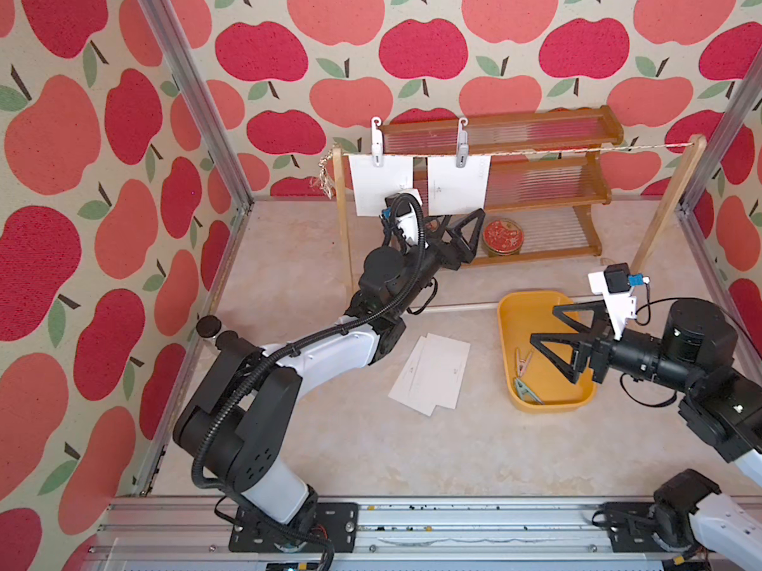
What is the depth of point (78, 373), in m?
0.69
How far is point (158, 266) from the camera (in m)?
0.90
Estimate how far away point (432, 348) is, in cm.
95.9
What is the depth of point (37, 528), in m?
0.64
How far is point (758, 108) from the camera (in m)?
1.00
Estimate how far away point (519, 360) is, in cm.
93.2
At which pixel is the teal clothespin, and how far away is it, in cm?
(521, 389), 89.0 cm
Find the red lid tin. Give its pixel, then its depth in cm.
(501, 236), 110.2 cm
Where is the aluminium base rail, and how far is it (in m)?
(405, 544), 0.742 m
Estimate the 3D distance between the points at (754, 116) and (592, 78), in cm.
35.7
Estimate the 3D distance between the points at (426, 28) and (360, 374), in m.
0.70
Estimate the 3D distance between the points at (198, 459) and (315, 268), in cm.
69.3
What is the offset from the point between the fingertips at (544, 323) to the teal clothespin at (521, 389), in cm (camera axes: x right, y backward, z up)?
0.6, -22.0, -16.5
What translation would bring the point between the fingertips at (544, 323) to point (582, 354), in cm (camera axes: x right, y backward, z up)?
2.7, 9.5, -2.1
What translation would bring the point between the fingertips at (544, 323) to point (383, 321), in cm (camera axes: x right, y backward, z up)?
-23.3, -0.9, 0.1
